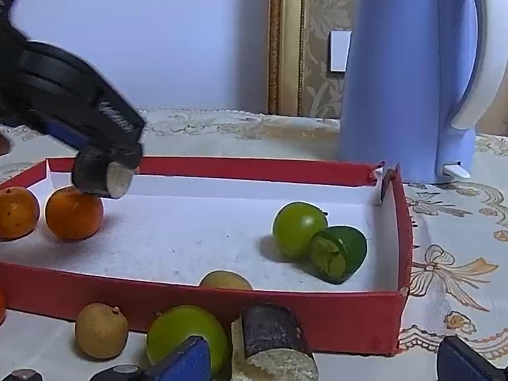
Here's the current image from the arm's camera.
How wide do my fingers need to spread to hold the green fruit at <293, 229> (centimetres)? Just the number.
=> 2.7
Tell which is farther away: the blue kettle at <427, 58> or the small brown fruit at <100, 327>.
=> blue kettle
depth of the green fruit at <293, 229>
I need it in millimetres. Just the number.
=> 284
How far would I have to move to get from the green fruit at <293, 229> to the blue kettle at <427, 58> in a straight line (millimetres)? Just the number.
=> 236
